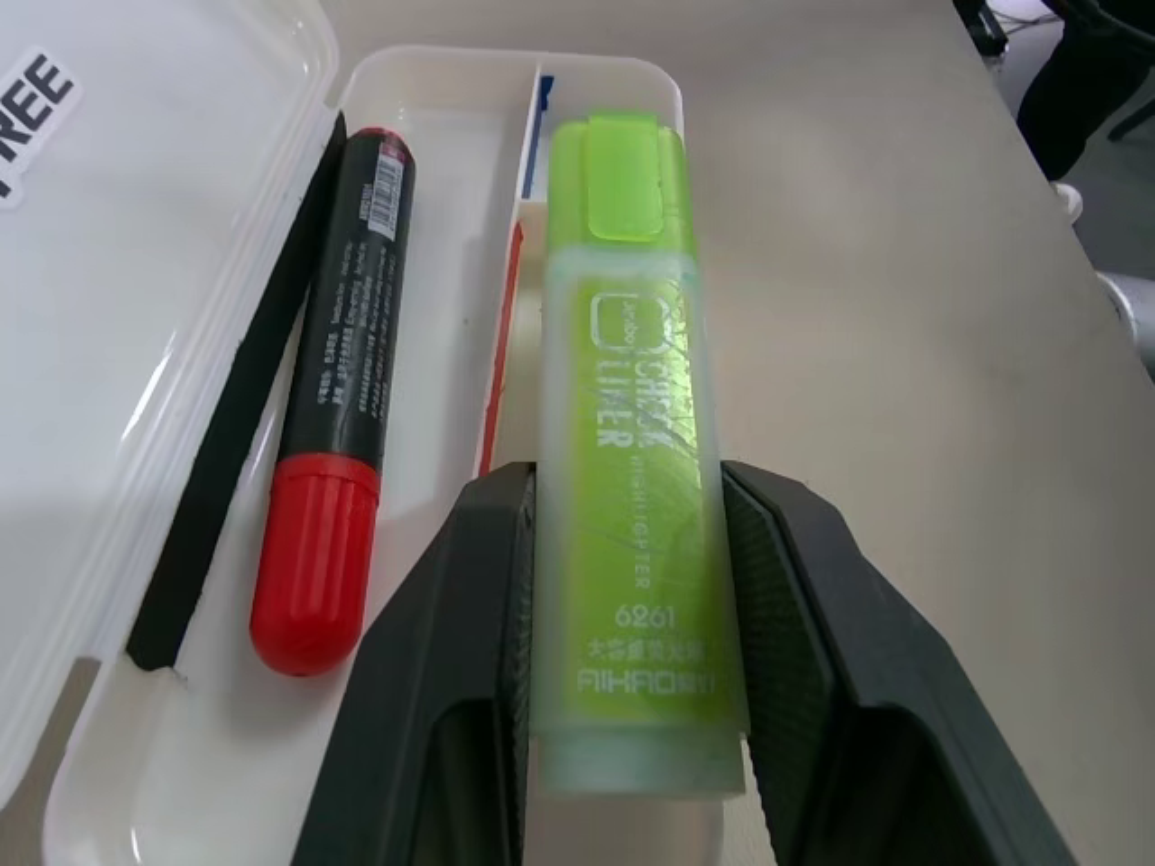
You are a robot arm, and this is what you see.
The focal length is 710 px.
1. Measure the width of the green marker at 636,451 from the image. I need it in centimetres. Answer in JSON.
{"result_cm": 2.3}
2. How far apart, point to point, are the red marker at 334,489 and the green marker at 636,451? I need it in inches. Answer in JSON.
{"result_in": 2.2}
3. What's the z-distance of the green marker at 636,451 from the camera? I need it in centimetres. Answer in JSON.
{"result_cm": 9.1}
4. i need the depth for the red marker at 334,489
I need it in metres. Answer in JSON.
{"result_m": 0.117}
